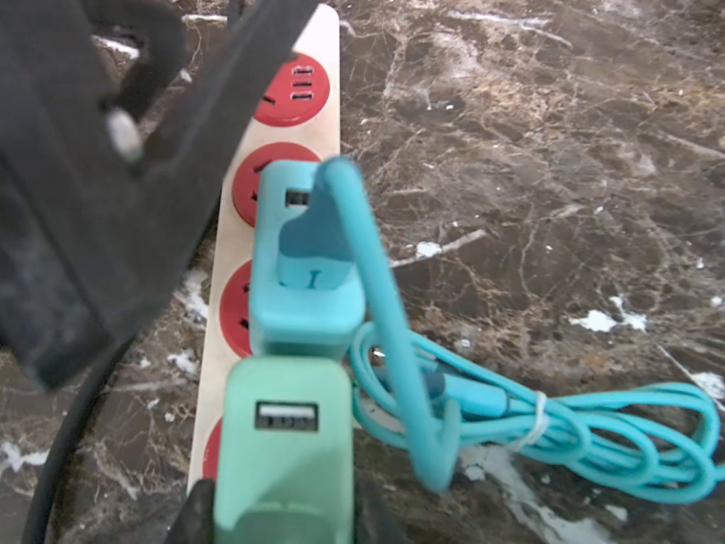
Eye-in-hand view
Estimate depth: the beige power strip at (318,60). Measure in centimeters. Leave out the unit.
18.4
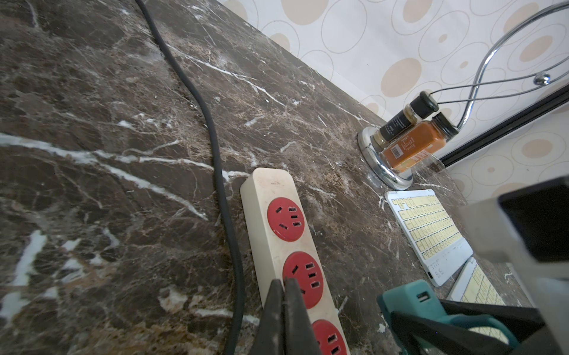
Estimate depth: the strip at (257,215). Measure in centimeters. Leave out the unit.
16.2
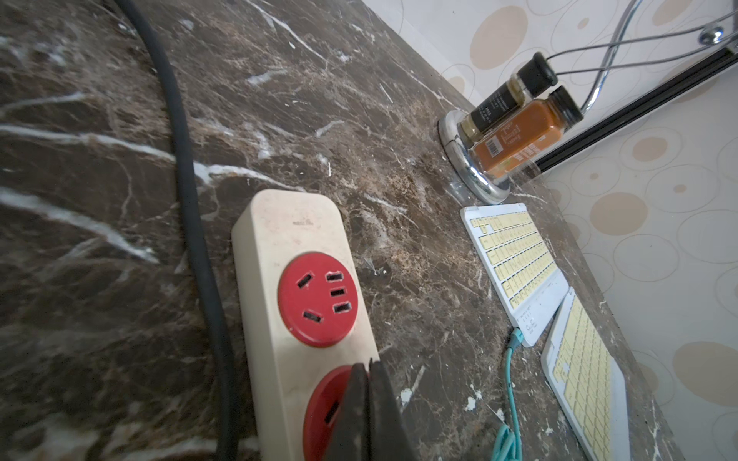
Estimate depth: pixel (411,103). Measure in centimeters. Leave out the unit.
34.1
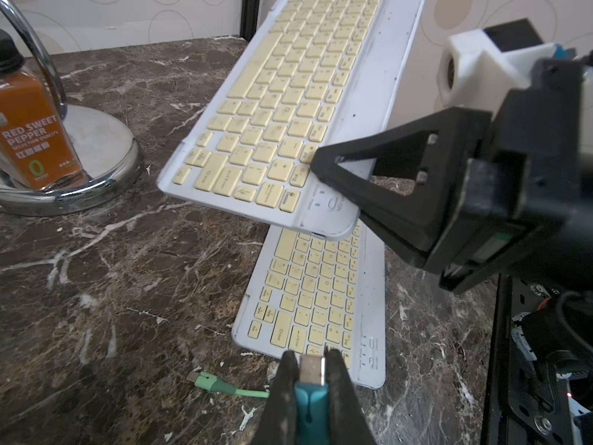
Estimate depth: pixel (561,192). Measure in centimeters. Leave out the unit.
6.7
